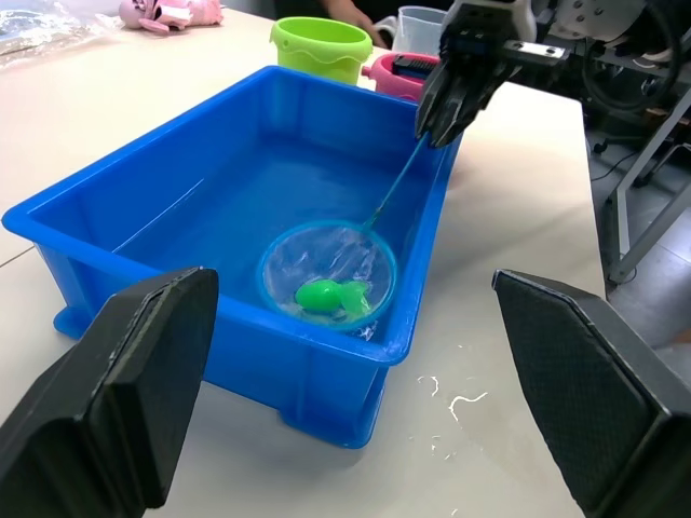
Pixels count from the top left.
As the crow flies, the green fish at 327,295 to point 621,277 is 140.6 centimeters.
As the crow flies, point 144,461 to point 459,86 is 26.1 centimeters.
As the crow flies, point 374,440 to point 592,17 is 29.5 centimeters.
